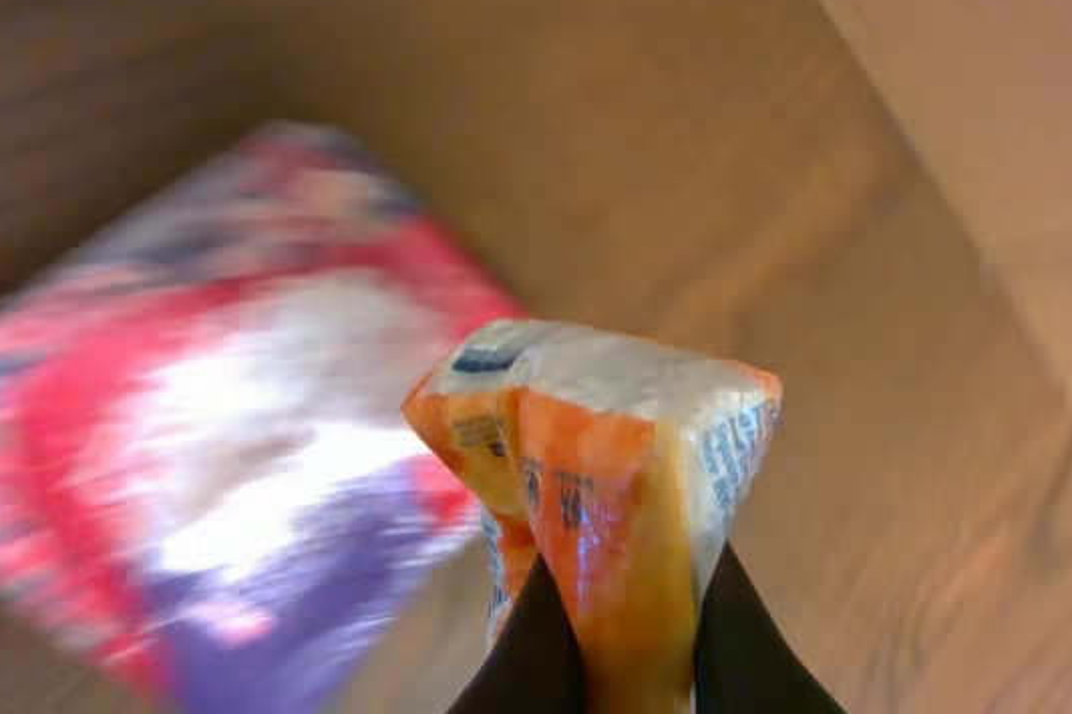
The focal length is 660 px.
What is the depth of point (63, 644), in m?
0.186
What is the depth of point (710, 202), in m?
0.295
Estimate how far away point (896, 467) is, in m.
0.322
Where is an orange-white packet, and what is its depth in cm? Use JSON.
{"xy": [610, 463], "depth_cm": 6.6}
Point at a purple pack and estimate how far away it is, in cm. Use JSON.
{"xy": [222, 433], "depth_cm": 15.9}
